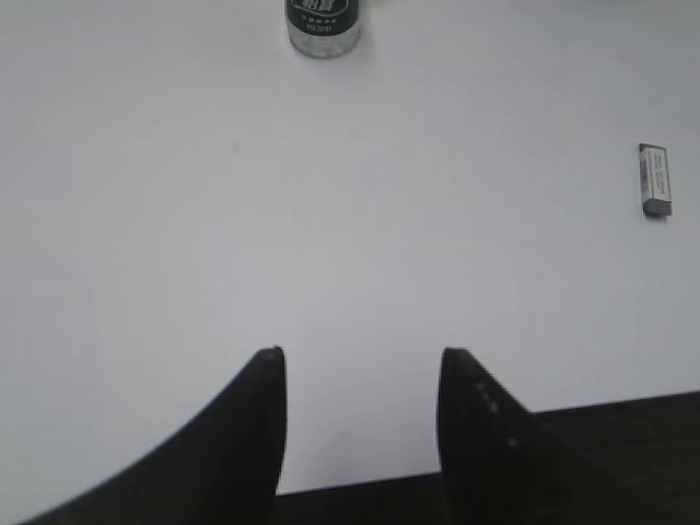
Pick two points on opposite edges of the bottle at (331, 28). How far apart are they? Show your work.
Physical size ≈ 5.4 cm
Edge pixels: (289, 28), (359, 28)
Size in pixels = 359 - 289 = 70 px
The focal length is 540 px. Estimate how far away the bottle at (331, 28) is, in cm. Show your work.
Depth = focal length × physical size / size in pixels = 540 × 5.4 / 70 = 41.7 cm
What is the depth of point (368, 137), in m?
0.401
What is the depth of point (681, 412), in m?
0.321
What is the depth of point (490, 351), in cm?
33.2
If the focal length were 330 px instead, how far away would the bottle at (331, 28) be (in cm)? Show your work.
Depth = focal length × physical size / size in pixels = 330 × 5.4 / 70 = 25.5 cm
